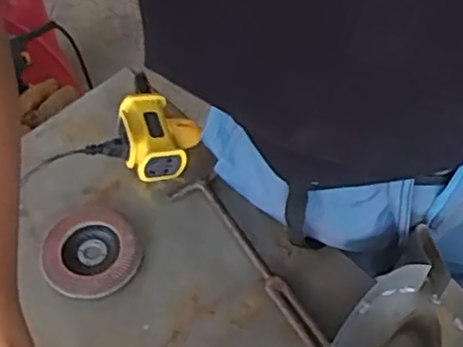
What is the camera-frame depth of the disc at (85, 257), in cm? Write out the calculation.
Edge pixels: (40, 252), (142, 252)
True size parallel to the image plane ≈ 10.0 cm
Size in the image = 142 - 40 = 102 px
Focal length ≈ 630 px
Distance = focal length * true size / size in the image = 630 * 10.0 / 102 = 61.8 cm
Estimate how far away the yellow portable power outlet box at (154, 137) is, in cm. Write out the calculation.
Edge pixels: (156, 92), (156, 182)
True size parallel to the image plane ≈ 9.4 cm
Size in the image = 182 - 92 = 90 px
Distance = focal length * true size / size in the image = 630 * 9.4 / 90 = 65.8 cm
